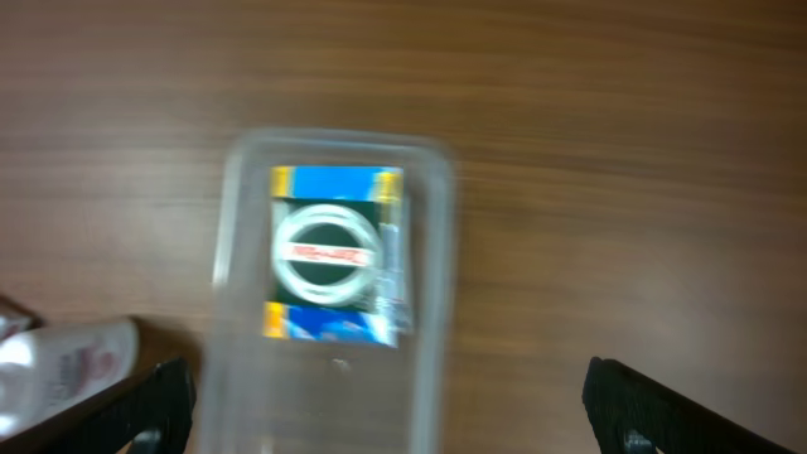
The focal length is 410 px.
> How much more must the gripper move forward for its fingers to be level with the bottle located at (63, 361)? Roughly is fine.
5 in ahead.
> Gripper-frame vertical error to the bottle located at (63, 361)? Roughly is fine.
It's 5 in down in the gripper's frame.
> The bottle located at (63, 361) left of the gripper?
yes
